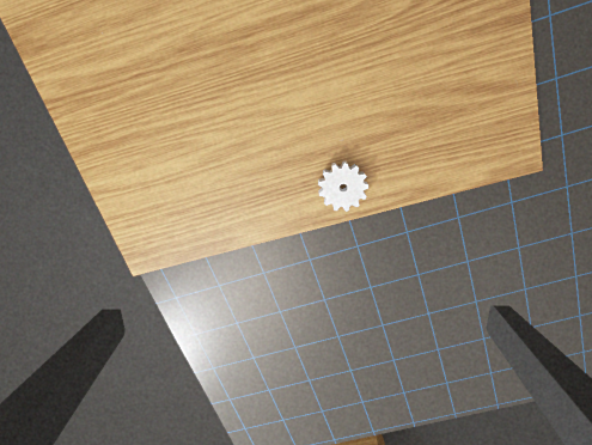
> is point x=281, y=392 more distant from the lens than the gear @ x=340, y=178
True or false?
true
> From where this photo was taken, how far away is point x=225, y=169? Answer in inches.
around 14.2 inches
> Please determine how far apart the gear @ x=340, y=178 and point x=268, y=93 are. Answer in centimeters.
around 10.6 centimeters
